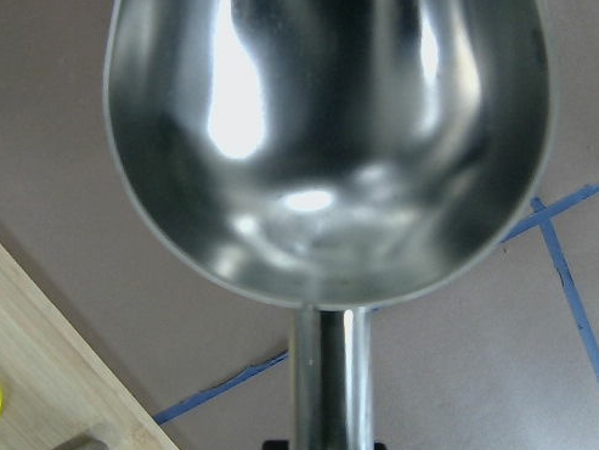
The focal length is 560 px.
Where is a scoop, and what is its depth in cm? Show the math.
Pixel: (328, 86)
Edge pixels: (123, 172), (537, 172)
Apparent size = 537 − 123 = 414 px
Actual size ≈ 11.8 cm
Depth = focal length × actual size ÷ apparent size = 560 × 11.8 ÷ 414 = 16.0 cm
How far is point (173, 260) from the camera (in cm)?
39.8
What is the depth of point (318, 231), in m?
0.146
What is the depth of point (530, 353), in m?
0.467
